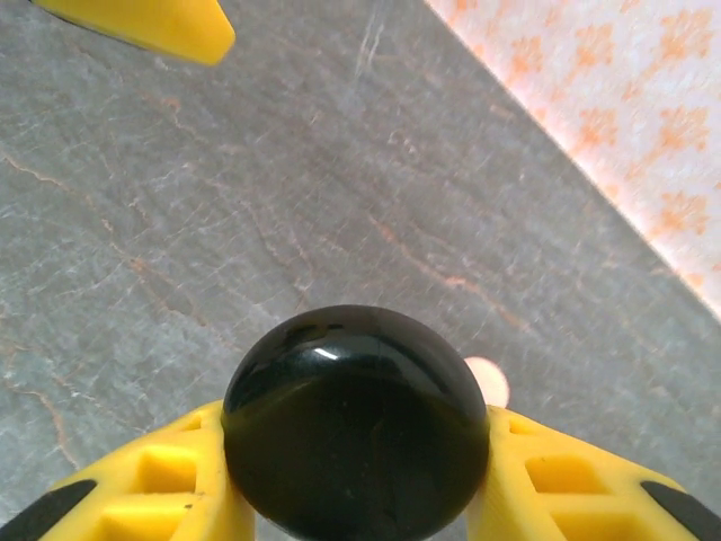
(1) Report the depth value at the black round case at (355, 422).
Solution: 2.8 in.
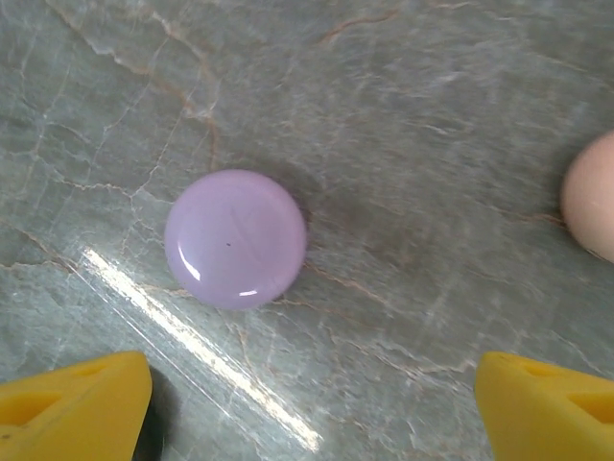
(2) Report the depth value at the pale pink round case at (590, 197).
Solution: 4.9 in.
